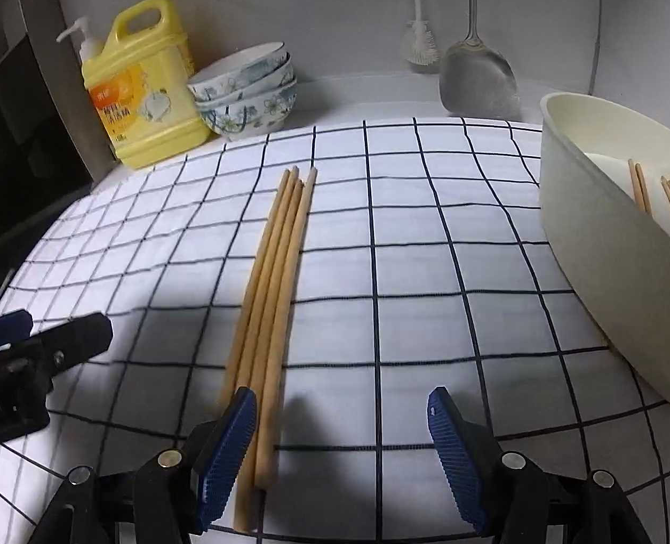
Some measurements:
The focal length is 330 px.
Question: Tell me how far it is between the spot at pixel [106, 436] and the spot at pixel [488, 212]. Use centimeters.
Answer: 27.3 cm

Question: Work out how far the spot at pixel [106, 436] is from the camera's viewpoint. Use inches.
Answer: 5.0 in

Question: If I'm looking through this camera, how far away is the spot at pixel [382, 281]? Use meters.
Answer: 0.176 m

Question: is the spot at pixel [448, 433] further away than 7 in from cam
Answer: No

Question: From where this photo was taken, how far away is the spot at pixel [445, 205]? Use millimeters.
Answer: 216 mm

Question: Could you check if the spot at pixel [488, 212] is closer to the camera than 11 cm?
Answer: No

